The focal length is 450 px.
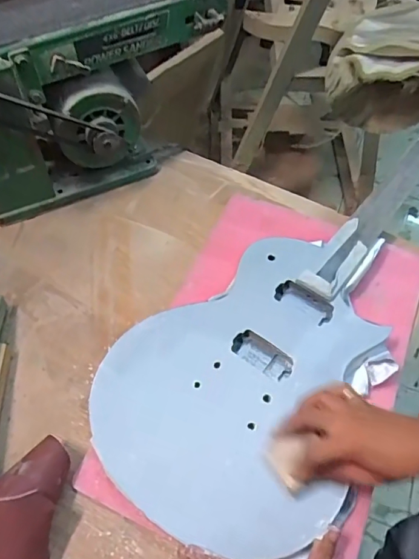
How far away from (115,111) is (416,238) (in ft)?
4.308

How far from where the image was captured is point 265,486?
0.492 m

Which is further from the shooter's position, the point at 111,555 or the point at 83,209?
the point at 83,209

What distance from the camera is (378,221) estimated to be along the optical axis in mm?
712

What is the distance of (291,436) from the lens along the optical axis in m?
0.505

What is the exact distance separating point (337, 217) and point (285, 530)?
1.637 ft

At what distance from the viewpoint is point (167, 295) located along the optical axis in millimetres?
684

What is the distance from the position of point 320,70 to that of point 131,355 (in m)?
0.917

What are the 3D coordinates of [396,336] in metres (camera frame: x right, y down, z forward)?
(0.262, 0.081, 0.646)

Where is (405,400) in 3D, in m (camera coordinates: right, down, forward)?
(0.566, 0.350, 1.318)

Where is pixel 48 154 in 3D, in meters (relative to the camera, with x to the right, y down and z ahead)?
(-0.272, -0.211, 0.746)

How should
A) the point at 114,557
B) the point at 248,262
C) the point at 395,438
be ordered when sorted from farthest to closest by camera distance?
the point at 248,262 → the point at 114,557 → the point at 395,438

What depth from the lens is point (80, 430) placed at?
1.868ft

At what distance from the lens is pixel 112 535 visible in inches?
19.86

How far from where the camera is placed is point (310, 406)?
49.4 centimetres

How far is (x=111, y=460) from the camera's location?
0.509m

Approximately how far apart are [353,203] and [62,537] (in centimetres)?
138.0

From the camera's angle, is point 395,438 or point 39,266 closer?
point 395,438

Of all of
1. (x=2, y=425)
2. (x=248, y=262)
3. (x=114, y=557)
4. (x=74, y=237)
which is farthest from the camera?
(x=74, y=237)

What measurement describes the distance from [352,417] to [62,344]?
40.2 cm

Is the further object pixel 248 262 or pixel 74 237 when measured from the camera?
pixel 74 237

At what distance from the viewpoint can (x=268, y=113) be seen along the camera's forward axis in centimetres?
129.4

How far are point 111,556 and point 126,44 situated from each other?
674 millimetres
